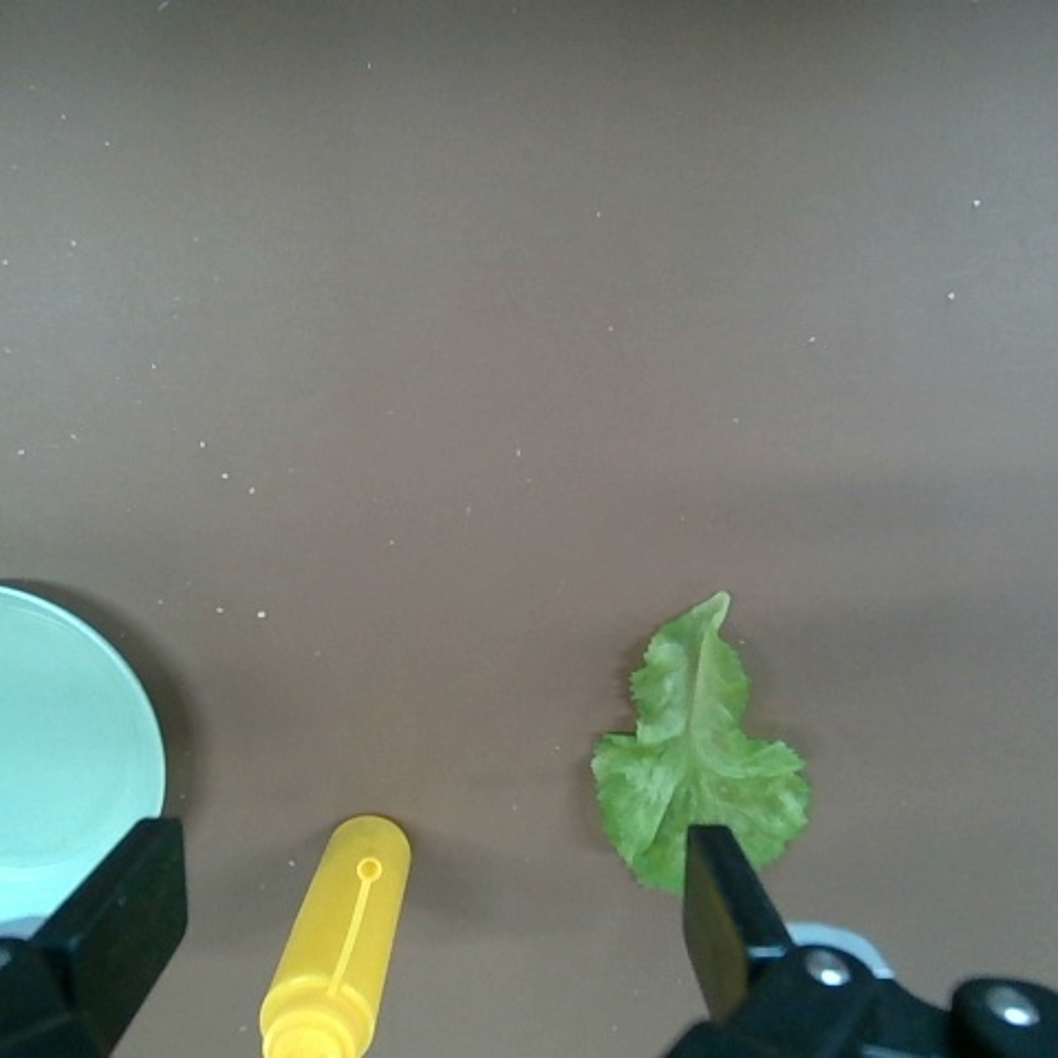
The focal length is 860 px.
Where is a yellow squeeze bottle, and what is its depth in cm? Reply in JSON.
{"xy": [320, 1008], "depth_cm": 34.0}
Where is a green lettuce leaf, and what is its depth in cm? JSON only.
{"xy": [686, 770], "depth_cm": 46.3}
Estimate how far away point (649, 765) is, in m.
0.460
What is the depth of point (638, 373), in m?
0.438
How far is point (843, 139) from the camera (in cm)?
41.7
